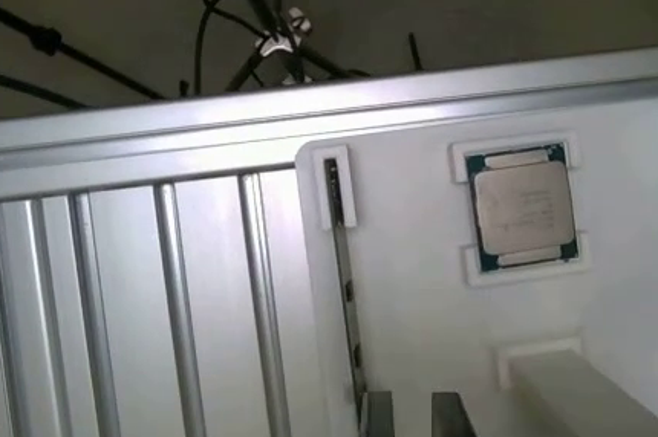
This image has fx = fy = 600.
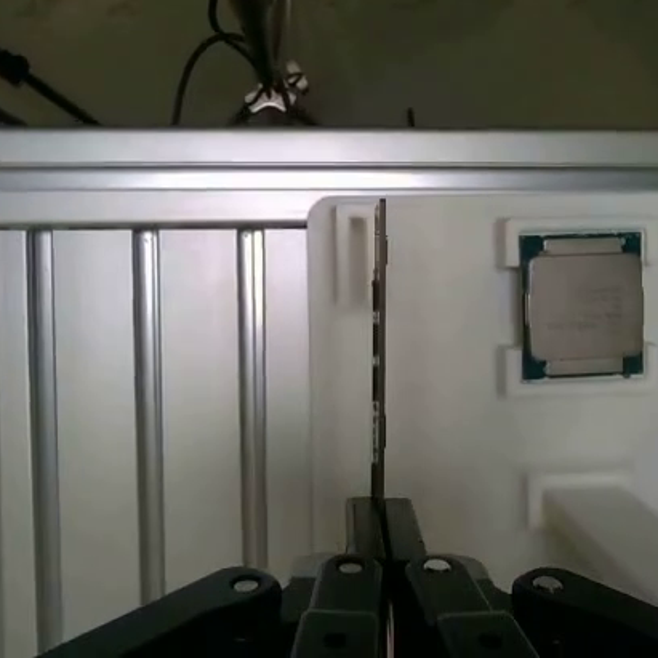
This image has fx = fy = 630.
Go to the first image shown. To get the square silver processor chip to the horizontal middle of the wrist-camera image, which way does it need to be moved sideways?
left
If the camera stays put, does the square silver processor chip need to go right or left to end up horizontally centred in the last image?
left
